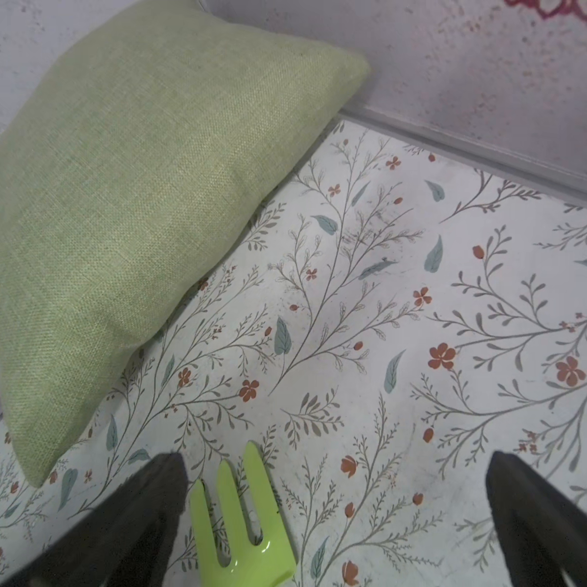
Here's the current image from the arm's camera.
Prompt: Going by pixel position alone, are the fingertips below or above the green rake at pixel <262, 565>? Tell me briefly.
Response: The fingertips appear above the green rake at pixel <262, 565> in the photo.

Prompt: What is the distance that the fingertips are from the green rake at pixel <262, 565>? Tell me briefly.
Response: The green rake at pixel <262, 565> lies roughly 18.7 centimetres from the fingertips.

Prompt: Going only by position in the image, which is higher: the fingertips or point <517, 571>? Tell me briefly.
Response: In the image, the fingertips appear higher than point <517, 571>.

